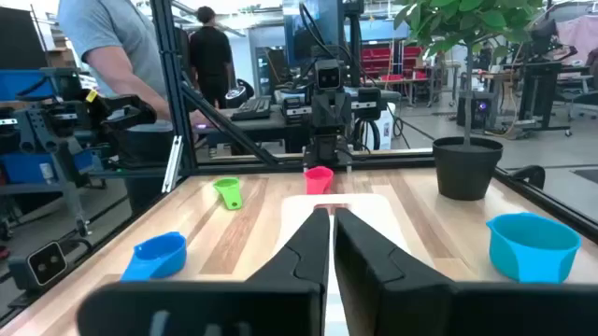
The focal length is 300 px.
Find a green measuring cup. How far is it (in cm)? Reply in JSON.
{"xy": [227, 185], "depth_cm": 64.8}
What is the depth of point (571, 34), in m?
3.53
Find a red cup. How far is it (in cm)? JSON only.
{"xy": [319, 175], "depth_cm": 65.4}
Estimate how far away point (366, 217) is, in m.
0.40
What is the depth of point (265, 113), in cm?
114.7
